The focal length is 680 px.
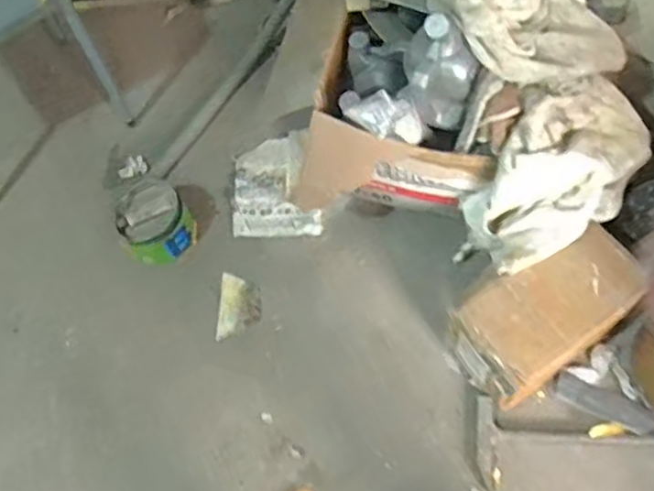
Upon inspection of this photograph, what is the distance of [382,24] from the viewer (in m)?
1.25

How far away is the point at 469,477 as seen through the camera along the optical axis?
1179 millimetres

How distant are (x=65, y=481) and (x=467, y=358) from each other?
74.8cm

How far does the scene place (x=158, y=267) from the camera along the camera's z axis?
1.39 m

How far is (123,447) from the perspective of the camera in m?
1.25

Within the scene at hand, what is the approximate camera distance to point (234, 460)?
1.23 m

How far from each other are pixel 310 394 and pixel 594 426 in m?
0.51

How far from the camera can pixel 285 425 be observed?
1.25m

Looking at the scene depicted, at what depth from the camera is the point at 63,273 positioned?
1397mm

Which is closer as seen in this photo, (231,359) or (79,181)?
(231,359)

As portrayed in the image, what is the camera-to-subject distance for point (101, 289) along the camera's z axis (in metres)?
1.38

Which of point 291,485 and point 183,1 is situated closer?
point 291,485

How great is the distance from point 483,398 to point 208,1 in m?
1.15

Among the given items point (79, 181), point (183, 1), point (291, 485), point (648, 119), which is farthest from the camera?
point (183, 1)

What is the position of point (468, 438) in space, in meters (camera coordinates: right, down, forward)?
(0.250, 0.339, 1.206)

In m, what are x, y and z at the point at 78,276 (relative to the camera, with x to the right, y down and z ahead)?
(-0.502, 0.061, 1.391)

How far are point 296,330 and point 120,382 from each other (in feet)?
1.13

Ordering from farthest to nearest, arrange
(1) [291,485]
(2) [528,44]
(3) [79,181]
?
(3) [79,181]
(1) [291,485]
(2) [528,44]

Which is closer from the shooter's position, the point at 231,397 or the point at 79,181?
the point at 231,397

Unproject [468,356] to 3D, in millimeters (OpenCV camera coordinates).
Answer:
(242, 190, 1164)

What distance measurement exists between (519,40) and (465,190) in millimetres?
276

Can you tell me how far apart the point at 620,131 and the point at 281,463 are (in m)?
0.83

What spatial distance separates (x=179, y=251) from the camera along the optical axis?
1384 mm
